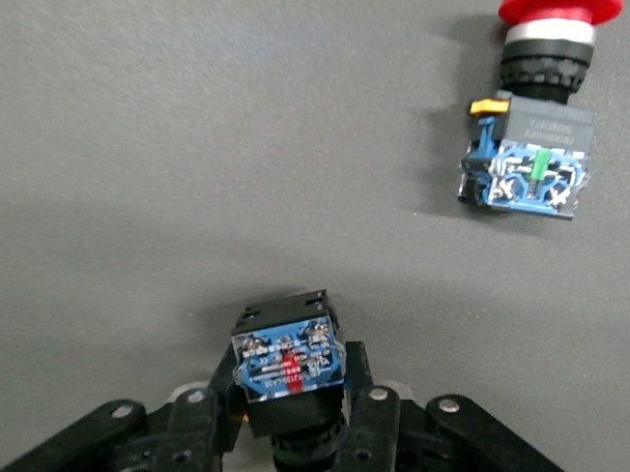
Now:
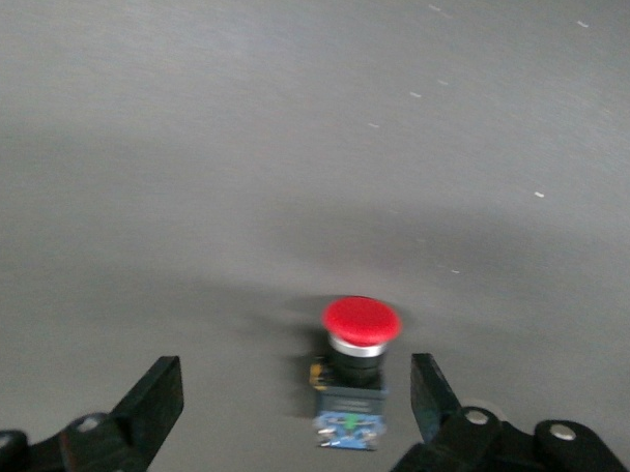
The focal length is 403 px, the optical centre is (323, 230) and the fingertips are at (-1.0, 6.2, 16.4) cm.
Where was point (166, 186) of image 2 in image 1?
out of view
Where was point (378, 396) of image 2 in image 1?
[583, 120]
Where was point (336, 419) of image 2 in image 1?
[519, 161]
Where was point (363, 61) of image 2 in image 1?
out of view
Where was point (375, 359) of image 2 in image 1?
[587, 50]
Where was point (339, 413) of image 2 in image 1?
[526, 146]
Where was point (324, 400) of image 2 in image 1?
[509, 119]
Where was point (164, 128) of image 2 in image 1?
out of view
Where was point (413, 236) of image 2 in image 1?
out of view
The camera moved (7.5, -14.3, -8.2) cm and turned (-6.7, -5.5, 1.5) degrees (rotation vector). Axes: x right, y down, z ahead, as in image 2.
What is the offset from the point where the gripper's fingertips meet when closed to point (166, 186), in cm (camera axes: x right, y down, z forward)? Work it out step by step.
Match in image 1: out of view, so can't triangulate
Depth ≈ 20.9 cm
Right of the camera = (x − centre x) × depth / focal length = (166 − 323) × 20.9 / 403 = -8.1 cm
Down from the camera = (y − centre y) × depth / focal length = (186 − 230) × 20.9 / 403 = -2.3 cm
Offset = (right, down, depth) − fingertips = (-8.1, -2.3, 20.9) − (-1.0, 6.2, 16.4) = (-7.1, -8.5, 4.5) cm
Would closing now pinch that exact spot? no
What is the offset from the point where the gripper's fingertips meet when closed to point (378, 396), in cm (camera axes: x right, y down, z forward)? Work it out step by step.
Match in image 1: (583, 120)
Lens distortion: small
With the camera's turn undone = (583, 120) rotated by (6.7, 5.5, -1.5) degrees = (651, 49)
Disparity in y = 49 − 396 = -347 px
Pixels from centre = 49 − 230 = -181 px
Depth = (focal length × move down − pixels from centre × move ahead) / disparity = (403 × (-14.3) − (-181) × (-8.2)) / (-347) = (-5762.9 − 1484.2) / (-347) = -7247.1 / (-347) = 20.9 cm
Right of the camera = (x − centre x) × depth / focal length = (378 − 323) × 20.9 / 403 = 2.9 cm
Down from the camera = (y − centre y) × depth / focal length = (396 − 230) × 20.9 / 403 = 8.6 cm
Offset = (right, down, depth) − fingertips = (2.9, 8.6, 20.9) − (-1.0, 6.2, 16.4) = (3.9, 2.4, 4.5) cm
Would closing now pinch that exact spot? no
